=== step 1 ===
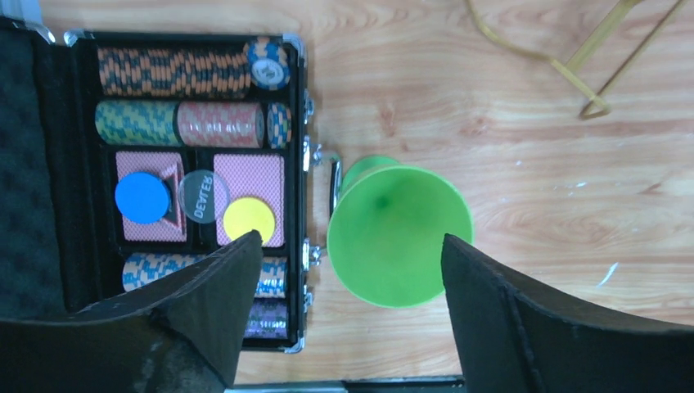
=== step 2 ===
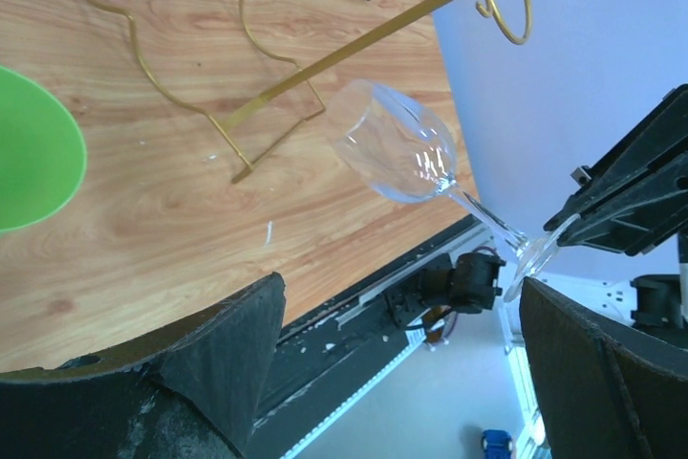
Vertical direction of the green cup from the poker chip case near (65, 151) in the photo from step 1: down
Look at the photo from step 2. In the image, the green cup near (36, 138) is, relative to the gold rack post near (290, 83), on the left.
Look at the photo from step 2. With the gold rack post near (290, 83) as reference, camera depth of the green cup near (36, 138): closer.
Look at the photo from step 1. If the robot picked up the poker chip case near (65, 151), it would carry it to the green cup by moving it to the right in the frame.
